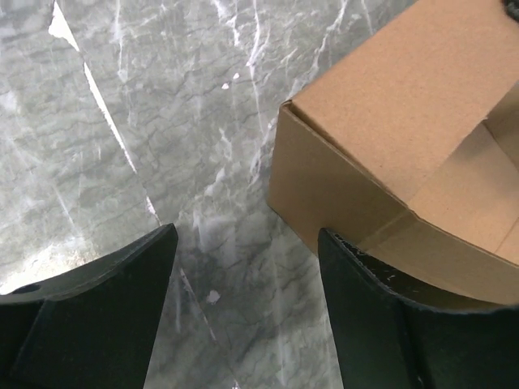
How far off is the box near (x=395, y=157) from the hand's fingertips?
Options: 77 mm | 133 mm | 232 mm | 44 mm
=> 77 mm
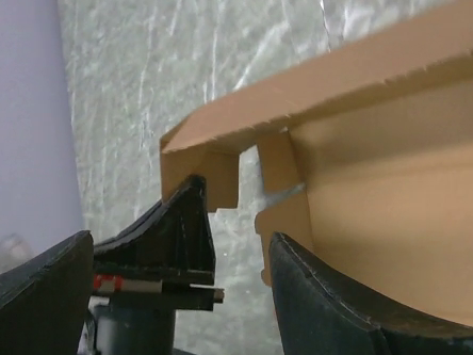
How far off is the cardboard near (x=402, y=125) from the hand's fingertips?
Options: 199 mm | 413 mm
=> 199 mm
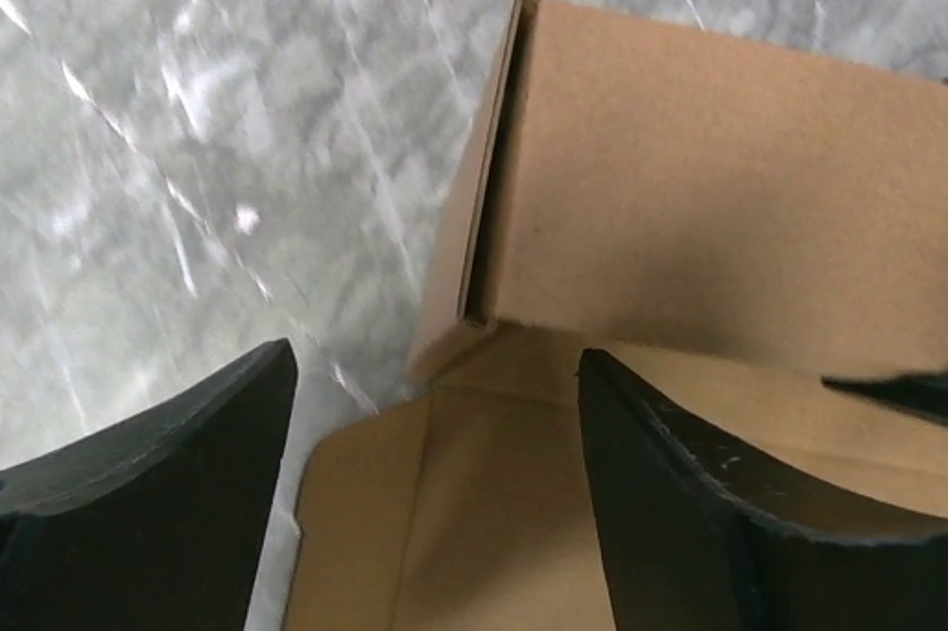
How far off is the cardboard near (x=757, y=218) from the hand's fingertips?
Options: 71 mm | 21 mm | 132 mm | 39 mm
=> 71 mm
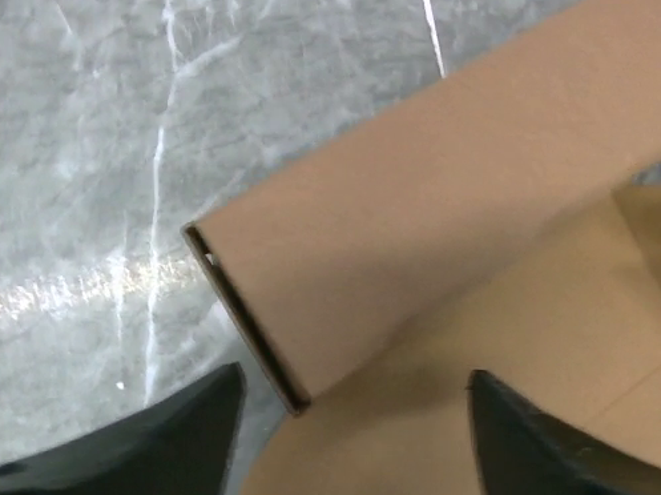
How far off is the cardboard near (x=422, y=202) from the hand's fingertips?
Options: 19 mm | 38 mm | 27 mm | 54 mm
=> 54 mm
